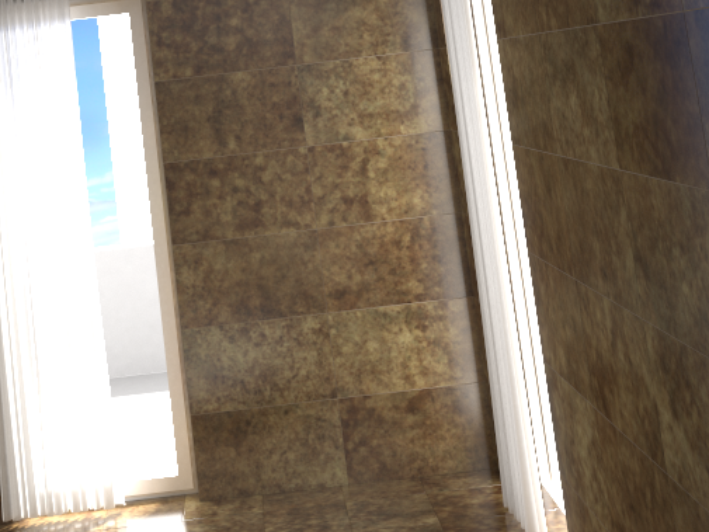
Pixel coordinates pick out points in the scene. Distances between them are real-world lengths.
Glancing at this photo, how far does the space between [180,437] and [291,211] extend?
110cm

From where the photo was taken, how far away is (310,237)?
215 inches

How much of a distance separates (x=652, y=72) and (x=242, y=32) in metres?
2.87

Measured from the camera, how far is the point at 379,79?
17.7ft

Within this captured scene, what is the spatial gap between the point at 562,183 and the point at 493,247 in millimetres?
977

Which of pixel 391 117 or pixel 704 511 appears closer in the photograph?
pixel 704 511

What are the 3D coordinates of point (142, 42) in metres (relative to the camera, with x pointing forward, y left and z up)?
(5.37, 0.94, 0.97)

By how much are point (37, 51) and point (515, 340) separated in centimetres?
234

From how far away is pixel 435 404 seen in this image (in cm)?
562

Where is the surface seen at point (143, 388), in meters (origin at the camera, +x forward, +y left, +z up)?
(7.74, 1.28, -0.73)

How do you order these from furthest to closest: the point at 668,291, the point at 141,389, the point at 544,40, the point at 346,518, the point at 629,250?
the point at 141,389 → the point at 346,518 → the point at 544,40 → the point at 629,250 → the point at 668,291

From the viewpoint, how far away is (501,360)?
15.9 ft

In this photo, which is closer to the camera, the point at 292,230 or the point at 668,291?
the point at 668,291

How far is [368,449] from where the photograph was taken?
562 cm

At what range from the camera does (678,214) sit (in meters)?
2.76

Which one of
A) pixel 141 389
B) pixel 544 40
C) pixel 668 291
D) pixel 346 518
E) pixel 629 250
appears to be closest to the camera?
pixel 668 291

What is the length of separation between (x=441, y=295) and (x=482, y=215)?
0.84m

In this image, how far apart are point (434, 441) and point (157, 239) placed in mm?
1451

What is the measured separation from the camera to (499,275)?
15.3ft

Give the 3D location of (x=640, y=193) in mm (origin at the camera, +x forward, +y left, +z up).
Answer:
(2986, -664, 177)

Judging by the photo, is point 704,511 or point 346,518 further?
point 346,518

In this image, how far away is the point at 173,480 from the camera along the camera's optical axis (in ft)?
18.6

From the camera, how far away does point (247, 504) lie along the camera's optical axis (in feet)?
18.1
